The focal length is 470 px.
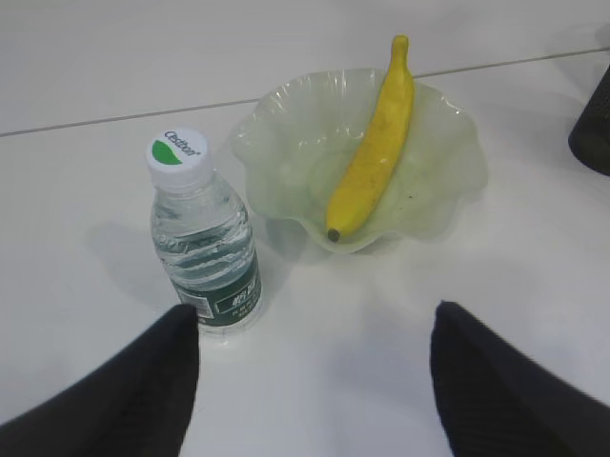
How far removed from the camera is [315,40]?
60.5cm

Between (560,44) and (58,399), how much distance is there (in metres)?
0.681

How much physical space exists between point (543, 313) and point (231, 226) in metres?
0.260

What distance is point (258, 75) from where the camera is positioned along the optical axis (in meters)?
0.560

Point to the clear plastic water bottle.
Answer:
[202, 239]

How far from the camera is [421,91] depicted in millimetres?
457

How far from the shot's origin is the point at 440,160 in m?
0.436

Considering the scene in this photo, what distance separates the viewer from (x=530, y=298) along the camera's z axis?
377 millimetres

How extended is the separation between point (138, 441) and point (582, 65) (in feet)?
2.118

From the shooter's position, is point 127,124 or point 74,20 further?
point 74,20

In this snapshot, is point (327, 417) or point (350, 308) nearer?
point (327, 417)

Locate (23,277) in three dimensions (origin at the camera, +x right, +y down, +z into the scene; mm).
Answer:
(-231, 53, 387)

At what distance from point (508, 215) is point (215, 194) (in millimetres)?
293

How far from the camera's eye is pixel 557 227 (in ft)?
1.382

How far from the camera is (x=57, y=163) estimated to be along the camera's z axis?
467 mm

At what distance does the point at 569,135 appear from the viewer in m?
0.490

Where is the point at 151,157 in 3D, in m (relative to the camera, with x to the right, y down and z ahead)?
(-0.075, -0.027, 0.226)

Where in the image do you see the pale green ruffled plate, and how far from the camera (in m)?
(443, 171), 0.428 m

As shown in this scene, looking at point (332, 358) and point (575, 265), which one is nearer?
point (332, 358)
